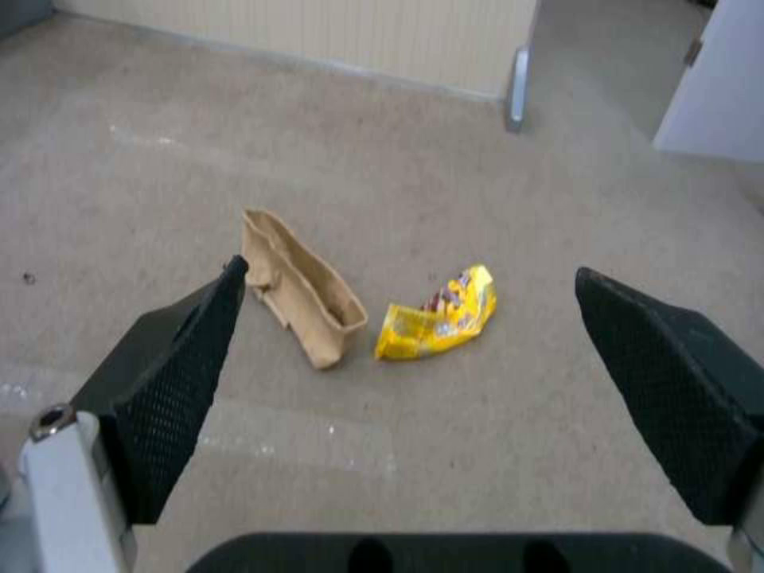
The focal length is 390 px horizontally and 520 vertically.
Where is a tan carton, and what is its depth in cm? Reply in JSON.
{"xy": [300, 294], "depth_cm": 48.9}
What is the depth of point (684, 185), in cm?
90.8
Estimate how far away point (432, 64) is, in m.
1.023
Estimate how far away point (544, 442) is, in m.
0.454
